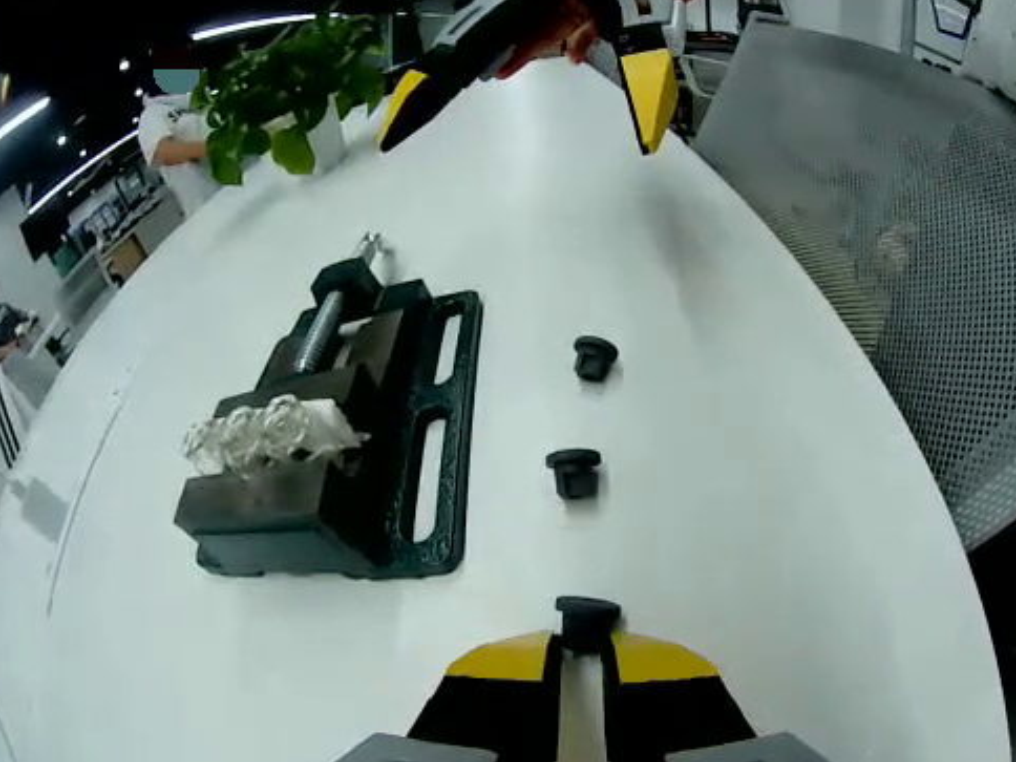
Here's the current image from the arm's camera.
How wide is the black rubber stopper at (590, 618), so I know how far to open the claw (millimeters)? 15
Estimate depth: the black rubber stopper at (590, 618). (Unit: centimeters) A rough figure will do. 12
